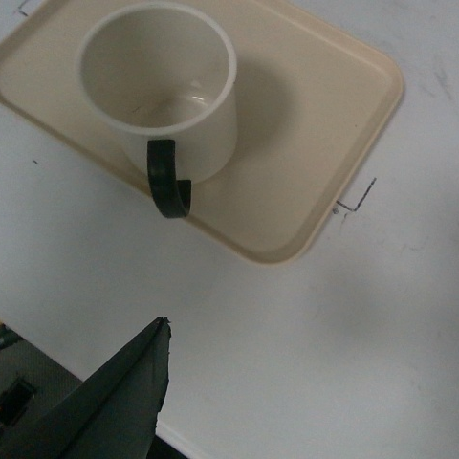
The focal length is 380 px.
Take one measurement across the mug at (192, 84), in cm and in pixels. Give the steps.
Real span: about 9.2 cm
Opposite edges: (115, 136), (235, 56)
Span in the image = sqrt((235 - 115)^2 + (136 - 56)^2) = 144 px
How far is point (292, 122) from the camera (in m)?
0.335
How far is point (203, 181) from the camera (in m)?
0.310
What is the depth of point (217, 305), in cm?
28.6
